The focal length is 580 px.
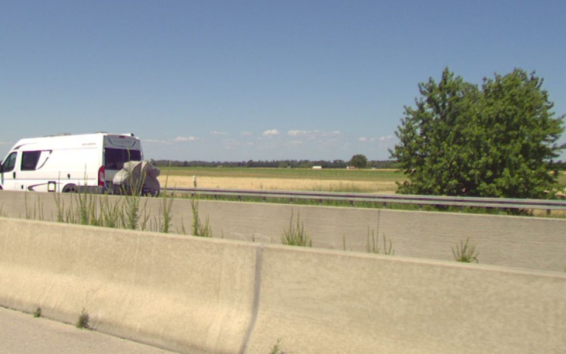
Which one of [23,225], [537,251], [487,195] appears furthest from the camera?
[487,195]

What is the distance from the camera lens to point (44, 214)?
24.0 feet

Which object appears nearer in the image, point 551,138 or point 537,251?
point 537,251

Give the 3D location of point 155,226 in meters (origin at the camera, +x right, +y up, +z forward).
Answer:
(-1.67, -0.64, 7.53)

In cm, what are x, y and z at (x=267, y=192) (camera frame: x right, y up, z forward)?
(-76, -64, 2616)

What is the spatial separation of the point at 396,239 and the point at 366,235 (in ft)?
0.96

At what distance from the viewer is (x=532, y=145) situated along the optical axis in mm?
24923

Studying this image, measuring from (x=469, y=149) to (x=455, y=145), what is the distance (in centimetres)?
110

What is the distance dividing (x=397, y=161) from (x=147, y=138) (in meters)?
15.2

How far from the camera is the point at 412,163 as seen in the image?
27.9 m

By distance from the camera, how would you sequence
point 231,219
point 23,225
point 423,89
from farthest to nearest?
point 423,89
point 23,225
point 231,219

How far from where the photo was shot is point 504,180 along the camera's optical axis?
24717 millimetres

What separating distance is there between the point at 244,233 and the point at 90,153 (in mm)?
11800

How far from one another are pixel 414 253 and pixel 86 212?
15.3 feet

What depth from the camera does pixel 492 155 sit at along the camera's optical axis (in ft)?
83.9

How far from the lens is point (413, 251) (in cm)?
605

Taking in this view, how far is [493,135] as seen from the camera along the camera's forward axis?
2578 centimetres

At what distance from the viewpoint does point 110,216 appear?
7327 millimetres

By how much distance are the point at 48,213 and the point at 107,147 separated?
28.9 feet

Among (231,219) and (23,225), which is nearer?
(231,219)

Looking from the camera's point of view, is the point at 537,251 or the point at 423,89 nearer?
the point at 537,251

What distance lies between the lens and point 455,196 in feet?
74.3

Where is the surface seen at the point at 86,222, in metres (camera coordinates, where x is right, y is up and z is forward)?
(-2.85, -0.66, 8.15)
